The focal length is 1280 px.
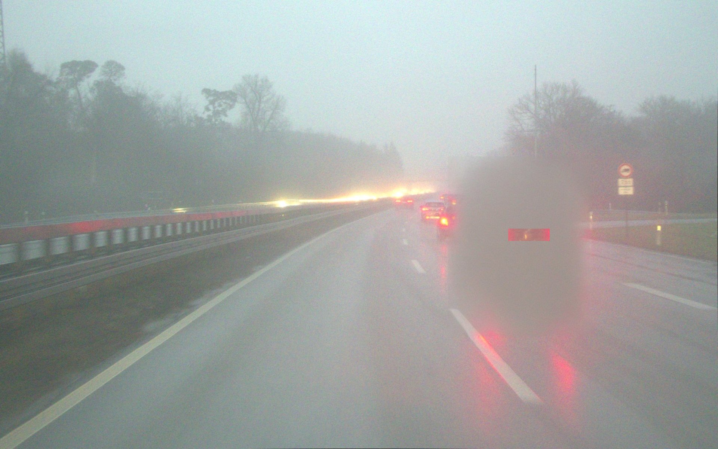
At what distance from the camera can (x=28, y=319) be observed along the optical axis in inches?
591

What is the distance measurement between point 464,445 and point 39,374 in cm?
460

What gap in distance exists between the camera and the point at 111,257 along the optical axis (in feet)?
61.7

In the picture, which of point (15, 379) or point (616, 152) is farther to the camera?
point (616, 152)

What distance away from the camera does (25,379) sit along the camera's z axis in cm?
1076

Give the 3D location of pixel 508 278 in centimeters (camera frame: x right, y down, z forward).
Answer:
(255, 97, 2149)

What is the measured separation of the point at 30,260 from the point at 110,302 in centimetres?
279

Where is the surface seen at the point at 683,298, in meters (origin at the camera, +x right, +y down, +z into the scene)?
(13.17, 3.12, 51.60)

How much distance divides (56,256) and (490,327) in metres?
8.17

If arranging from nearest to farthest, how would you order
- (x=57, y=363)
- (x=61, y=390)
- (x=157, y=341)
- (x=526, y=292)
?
(x=61, y=390) < (x=57, y=363) < (x=157, y=341) < (x=526, y=292)

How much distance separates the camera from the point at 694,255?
51605mm

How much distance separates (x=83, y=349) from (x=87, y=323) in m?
2.22

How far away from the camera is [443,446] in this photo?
8168mm

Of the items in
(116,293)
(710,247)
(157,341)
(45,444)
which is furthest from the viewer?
(710,247)

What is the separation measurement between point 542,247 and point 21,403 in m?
13.1

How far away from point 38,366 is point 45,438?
132 inches

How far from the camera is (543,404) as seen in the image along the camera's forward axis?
1002 centimetres

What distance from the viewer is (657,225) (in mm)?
51991

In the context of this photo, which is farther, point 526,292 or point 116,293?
point 526,292

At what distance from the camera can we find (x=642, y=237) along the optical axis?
171 ft

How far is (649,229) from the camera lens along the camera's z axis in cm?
5203

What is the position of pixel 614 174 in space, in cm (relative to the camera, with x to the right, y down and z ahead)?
(1054, -185, 5247)
